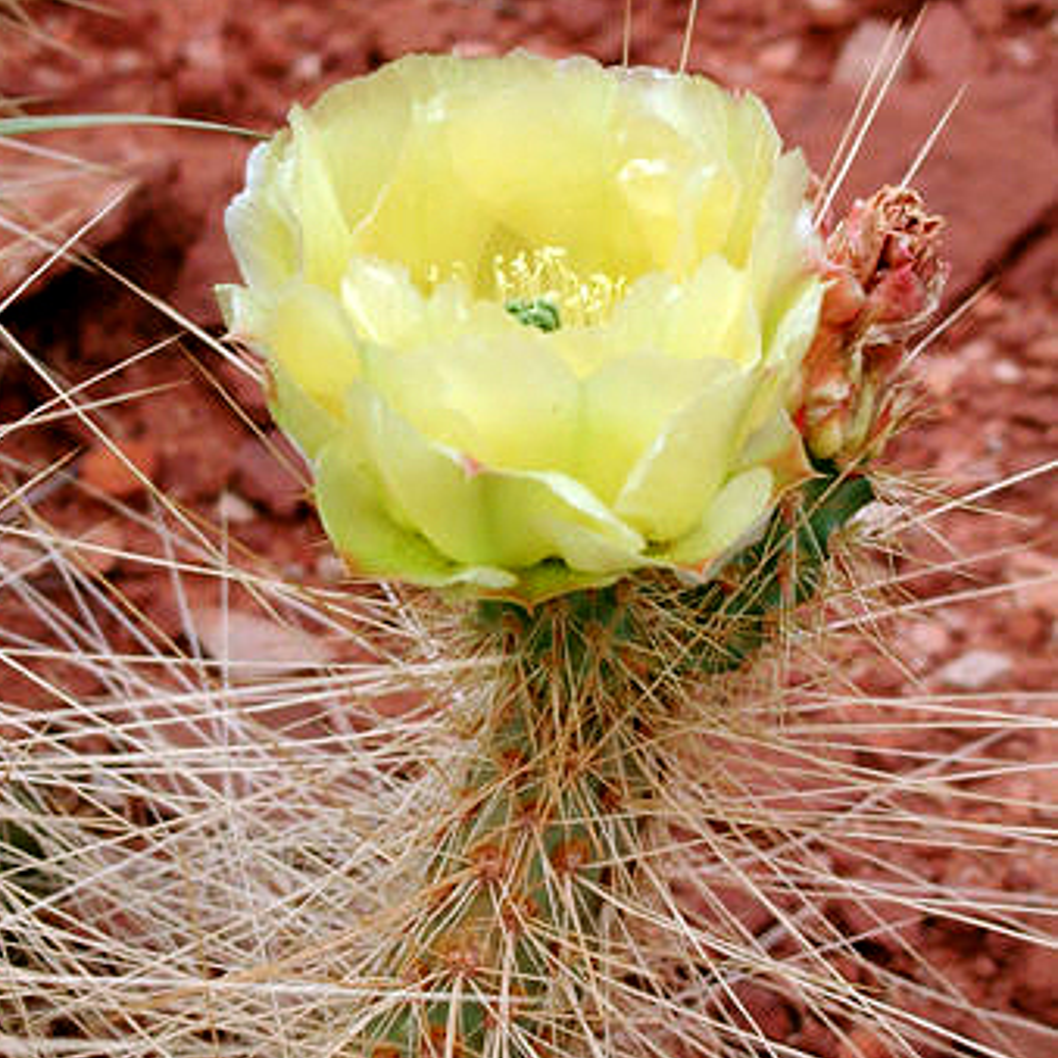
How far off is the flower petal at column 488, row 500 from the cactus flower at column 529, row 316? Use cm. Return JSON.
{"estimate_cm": 2.4}
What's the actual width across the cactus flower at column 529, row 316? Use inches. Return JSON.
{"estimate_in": 2.5}
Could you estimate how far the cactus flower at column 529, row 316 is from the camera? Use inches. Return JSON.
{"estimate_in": 15.5}
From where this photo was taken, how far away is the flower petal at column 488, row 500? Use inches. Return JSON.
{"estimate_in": 15.0}
